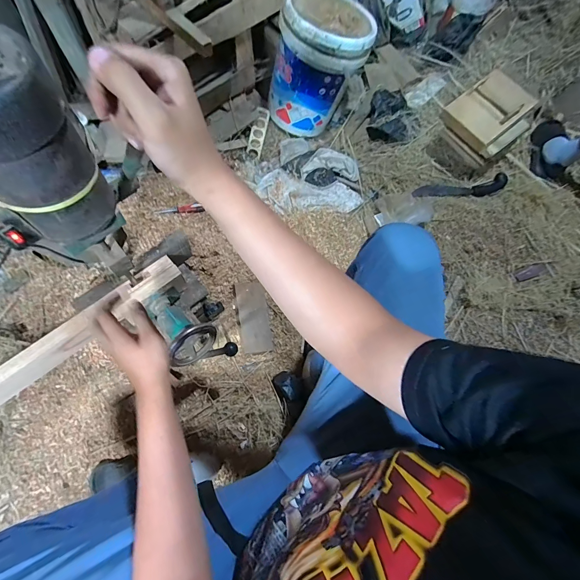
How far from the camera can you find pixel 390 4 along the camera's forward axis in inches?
56.28

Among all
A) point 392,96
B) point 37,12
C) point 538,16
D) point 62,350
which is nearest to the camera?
point 62,350

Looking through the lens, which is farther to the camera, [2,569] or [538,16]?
[538,16]

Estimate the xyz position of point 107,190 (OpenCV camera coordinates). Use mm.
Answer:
(-262, -141, 454)

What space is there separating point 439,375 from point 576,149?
130.8 cm

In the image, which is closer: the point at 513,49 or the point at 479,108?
the point at 479,108

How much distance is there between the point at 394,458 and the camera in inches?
11.52

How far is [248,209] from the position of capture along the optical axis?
0.319m

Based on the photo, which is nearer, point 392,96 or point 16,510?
point 16,510

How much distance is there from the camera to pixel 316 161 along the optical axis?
45.67 inches

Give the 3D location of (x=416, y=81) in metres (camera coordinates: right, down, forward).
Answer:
(0.540, -0.895, 1.476)

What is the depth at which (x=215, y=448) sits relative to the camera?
806 millimetres

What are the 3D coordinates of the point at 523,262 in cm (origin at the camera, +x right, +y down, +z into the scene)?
(79.9, -8.8, 116.0)

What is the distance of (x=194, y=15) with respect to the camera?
91.8cm

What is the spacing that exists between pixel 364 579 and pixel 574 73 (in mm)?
1905

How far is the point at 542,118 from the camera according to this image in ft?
4.356

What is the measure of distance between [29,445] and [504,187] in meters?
1.734

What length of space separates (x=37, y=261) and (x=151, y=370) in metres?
0.790

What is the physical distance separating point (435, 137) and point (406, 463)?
1356 millimetres

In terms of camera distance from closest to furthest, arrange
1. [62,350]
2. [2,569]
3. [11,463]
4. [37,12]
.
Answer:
[2,569] → [62,350] → [11,463] → [37,12]

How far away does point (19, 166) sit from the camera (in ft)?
1.060

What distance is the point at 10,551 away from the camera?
0.377 m

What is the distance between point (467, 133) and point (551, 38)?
727 mm
